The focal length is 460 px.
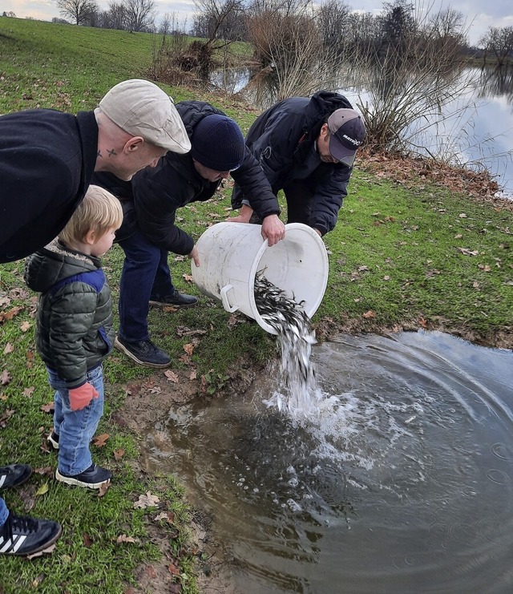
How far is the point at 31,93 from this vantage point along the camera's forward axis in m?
11.9

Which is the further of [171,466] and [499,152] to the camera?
[499,152]

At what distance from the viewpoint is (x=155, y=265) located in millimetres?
3814

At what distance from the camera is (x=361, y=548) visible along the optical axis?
2.87 meters

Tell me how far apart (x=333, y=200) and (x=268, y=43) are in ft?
47.4

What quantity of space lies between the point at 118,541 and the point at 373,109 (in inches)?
497

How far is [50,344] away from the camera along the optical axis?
2.30 metres

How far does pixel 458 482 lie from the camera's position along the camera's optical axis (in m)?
3.36

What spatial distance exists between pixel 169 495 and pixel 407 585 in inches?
59.9

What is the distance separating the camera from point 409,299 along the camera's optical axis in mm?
5707

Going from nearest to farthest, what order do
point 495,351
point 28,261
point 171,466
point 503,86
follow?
point 28,261, point 171,466, point 495,351, point 503,86

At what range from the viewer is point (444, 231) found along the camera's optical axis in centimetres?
776

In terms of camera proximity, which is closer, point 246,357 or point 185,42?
point 246,357

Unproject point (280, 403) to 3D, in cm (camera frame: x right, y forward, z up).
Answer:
(21, 400, -93)

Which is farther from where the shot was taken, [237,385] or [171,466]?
[237,385]

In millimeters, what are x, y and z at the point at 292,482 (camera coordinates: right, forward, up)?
(253, 3270, -1314)

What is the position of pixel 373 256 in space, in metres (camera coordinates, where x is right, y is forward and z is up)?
(1.70, 6.72, 0.58)

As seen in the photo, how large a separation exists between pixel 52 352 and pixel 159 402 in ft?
5.36

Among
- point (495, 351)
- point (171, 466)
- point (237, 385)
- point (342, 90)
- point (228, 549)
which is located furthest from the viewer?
point (342, 90)

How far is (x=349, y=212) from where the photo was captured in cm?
835

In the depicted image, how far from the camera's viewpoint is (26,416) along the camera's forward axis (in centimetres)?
334

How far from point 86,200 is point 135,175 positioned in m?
1.11

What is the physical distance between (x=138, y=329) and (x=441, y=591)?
113 inches
